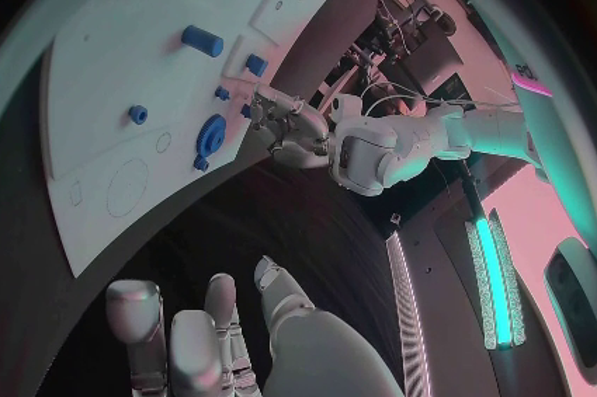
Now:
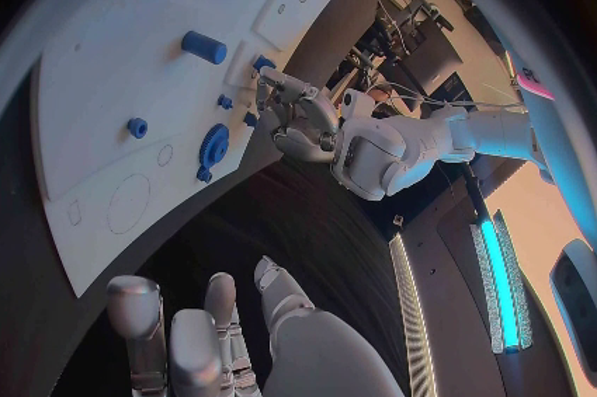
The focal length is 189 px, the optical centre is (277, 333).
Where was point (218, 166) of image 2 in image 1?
[215, 155]
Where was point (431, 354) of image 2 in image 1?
[426, 352]
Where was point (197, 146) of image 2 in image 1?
[194, 135]
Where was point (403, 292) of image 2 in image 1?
[399, 290]
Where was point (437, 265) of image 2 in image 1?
[433, 264]
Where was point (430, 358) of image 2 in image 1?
[424, 356]
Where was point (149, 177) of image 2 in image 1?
[148, 163]
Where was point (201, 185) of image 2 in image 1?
[198, 174]
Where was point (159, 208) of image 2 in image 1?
[156, 194]
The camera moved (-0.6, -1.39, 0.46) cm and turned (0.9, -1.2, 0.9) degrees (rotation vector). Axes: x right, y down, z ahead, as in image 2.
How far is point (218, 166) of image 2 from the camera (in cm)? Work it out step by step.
In image 1: (215, 155)
Lens distortion: too large to triangulate
Depth ≈ 29.2 cm
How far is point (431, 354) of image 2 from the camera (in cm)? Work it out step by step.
In image 1: (426, 352)
Lens distortion: too large to triangulate
Depth ≈ 122.0 cm
